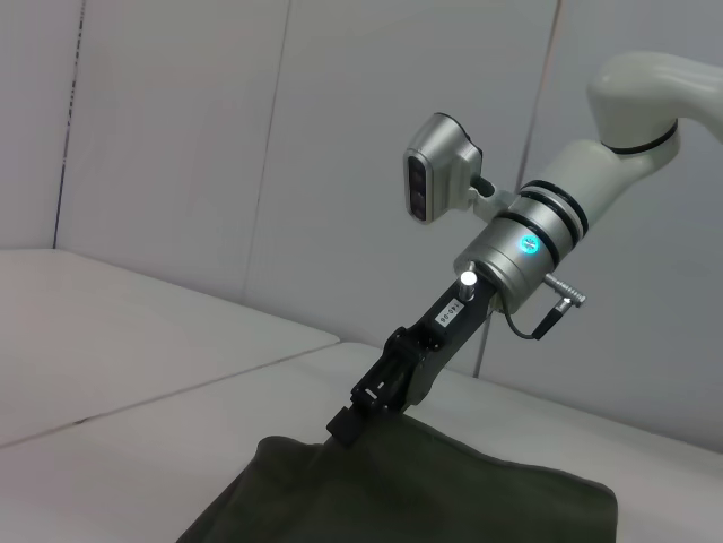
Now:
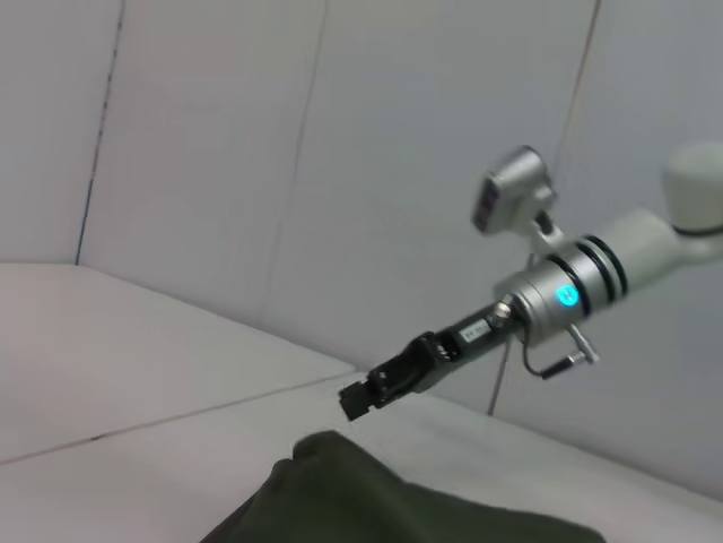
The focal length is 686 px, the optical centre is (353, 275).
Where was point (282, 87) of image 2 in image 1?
[252, 58]
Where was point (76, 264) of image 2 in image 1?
[53, 247]
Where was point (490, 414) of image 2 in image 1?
[476, 376]
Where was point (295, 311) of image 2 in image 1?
[277, 286]
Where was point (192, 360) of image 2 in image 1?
[175, 339]
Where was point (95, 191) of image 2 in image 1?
[68, 174]
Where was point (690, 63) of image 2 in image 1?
[661, 16]
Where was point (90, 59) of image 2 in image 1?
[54, 38]
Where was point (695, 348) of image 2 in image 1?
[674, 302]
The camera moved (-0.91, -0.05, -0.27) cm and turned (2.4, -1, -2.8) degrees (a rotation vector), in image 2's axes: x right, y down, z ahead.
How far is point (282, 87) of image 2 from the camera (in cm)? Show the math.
In image 1: (252, 58)
Lens distortion: small
With the camera's turn undone = (252, 58) rotated by (-2.4, 1, 2.8) degrees = (275, 85)
Disparity in x = 275 - 282 = -7 px, too small to triangulate
Depth by eye: about 98.3 cm
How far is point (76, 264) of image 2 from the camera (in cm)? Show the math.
In image 1: (53, 247)
Lens distortion: small
With the camera's turn undone = (53, 247) rotated by (-2.4, 1, 2.8) degrees = (69, 262)
Disparity in x = 69 - 76 = -7 px, too small to triangulate
Depth by eye: about 116.0 cm
